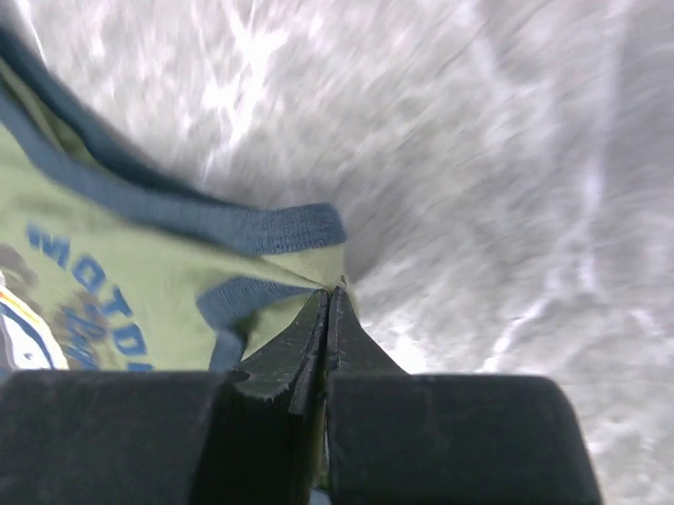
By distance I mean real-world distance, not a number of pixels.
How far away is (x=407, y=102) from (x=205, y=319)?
6.42 inches

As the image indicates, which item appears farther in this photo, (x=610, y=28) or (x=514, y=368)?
(x=514, y=368)

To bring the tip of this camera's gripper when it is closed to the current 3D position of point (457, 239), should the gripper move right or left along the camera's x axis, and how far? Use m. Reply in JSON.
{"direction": "right", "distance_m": 0.062}

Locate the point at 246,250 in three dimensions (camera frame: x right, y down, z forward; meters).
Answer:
(-0.052, 0.000, 0.220)

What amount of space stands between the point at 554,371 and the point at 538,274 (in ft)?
0.171

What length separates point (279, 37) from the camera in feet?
0.683

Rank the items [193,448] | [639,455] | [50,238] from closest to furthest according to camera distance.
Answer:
[193,448]
[639,455]
[50,238]

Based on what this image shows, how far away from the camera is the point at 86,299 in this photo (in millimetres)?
252

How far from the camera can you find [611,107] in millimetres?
185

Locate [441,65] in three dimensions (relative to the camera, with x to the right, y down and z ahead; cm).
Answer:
(4.6, -8.8, 19.6)

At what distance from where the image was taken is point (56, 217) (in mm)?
243

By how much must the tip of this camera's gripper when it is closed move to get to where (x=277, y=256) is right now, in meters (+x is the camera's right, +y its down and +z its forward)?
(-0.029, -0.015, 0.063)

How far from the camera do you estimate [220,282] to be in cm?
23.2

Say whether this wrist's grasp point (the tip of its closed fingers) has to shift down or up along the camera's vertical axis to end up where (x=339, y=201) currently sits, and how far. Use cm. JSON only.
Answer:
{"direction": "up", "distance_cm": 4.4}

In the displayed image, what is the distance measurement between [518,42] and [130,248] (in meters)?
0.230

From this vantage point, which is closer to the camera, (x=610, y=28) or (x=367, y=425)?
(x=367, y=425)

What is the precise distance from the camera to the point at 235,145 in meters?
0.222

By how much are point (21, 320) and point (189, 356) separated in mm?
112

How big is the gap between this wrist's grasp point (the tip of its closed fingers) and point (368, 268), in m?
0.073

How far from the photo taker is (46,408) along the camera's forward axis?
32 mm

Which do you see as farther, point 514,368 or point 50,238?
point 50,238

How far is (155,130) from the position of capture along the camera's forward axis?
0.229 metres

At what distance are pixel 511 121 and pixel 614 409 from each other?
153 mm

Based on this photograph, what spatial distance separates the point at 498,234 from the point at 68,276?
249 mm

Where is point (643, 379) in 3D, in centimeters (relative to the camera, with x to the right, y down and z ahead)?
(14.7, 6.4, 20.2)

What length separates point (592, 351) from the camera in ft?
0.671

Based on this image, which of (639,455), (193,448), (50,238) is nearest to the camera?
(193,448)
